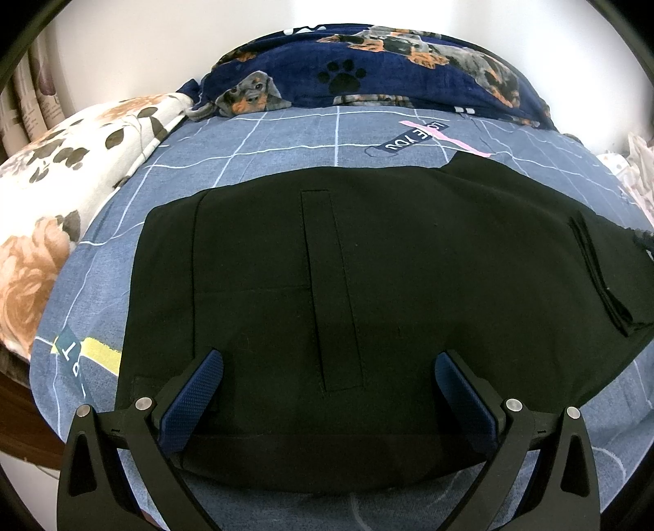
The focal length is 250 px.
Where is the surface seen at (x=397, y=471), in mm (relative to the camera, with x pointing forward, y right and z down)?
(69, 25, 71)

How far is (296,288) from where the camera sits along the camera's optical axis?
11.4cm

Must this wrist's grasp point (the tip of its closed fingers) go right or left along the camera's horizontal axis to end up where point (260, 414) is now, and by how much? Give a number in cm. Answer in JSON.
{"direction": "left", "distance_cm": 2.7}

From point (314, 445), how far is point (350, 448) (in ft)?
0.044

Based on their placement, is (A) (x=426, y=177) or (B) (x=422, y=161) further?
(B) (x=422, y=161)

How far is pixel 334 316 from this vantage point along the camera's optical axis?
0.352 ft

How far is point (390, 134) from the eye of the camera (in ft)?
0.854

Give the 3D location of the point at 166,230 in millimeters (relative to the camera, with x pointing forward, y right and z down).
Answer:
(131, -99, -28)

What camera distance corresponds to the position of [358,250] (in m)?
0.123

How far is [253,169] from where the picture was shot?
0.750ft

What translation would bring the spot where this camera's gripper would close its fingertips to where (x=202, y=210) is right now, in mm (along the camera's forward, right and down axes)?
(4, -75, -74)

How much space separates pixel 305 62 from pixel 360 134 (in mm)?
192

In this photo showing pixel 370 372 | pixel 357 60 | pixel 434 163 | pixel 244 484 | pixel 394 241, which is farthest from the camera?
pixel 357 60

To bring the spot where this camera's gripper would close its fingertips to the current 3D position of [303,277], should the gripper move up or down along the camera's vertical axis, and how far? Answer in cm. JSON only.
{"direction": "up", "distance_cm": 3.4}

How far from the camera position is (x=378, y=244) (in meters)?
0.125

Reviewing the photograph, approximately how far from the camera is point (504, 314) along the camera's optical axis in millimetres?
108

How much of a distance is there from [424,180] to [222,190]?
135mm

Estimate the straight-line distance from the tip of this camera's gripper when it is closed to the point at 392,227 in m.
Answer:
0.070

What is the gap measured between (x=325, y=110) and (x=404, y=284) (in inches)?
13.05

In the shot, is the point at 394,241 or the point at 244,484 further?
the point at 394,241

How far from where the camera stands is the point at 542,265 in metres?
0.123

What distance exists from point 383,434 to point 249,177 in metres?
0.230

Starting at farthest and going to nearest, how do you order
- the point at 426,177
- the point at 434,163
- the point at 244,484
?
the point at 434,163 > the point at 426,177 > the point at 244,484

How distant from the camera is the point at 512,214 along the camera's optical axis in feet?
0.470

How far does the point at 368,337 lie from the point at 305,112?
358 millimetres

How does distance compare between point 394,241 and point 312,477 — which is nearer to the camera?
point 312,477

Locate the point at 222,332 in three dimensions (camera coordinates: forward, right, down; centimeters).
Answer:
(10.4, -4.7, 2.6)
